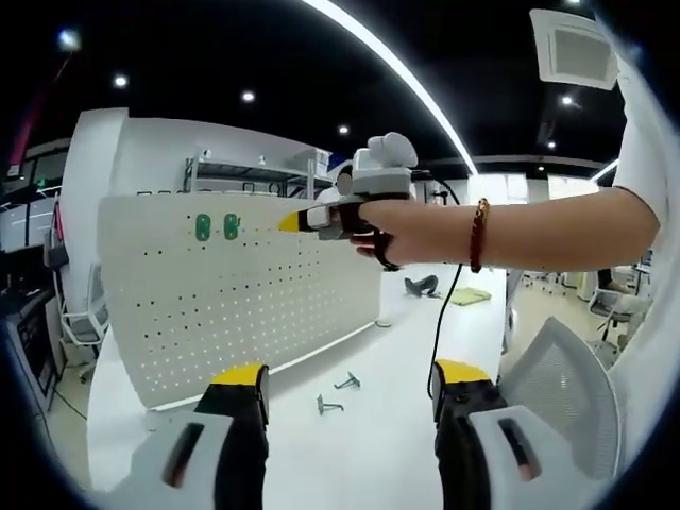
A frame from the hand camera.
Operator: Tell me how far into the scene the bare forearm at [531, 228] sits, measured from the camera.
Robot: Depth: 0.5 ft.
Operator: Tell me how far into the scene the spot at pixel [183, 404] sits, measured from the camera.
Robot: Depth: 0.9 ft.
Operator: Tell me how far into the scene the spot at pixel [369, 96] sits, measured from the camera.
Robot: Depth: 8.6 ft.
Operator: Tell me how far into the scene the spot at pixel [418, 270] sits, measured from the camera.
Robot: Depth: 5.6 ft.
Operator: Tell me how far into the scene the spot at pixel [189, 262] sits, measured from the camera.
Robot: Depth: 1.0 ft.
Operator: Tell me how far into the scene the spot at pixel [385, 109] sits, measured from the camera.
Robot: Depth: 9.9 ft.
